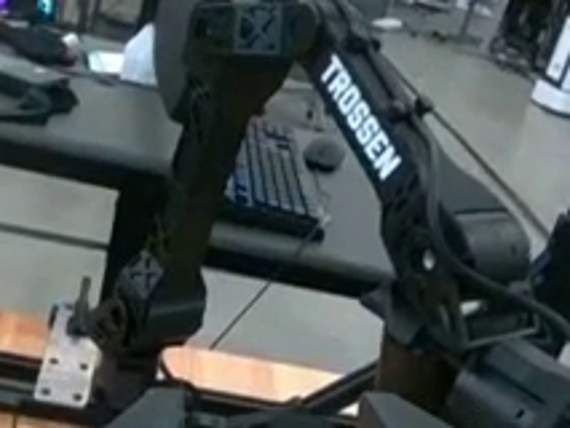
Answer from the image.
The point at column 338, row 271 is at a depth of 102.2 cm.
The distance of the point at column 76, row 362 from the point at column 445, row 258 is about 38.5 cm.
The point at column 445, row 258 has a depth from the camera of 52.3 cm.
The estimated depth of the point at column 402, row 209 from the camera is 54.8 cm.
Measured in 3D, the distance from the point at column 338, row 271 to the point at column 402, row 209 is 47.9 cm.
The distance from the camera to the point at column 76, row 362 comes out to 76.2 cm.
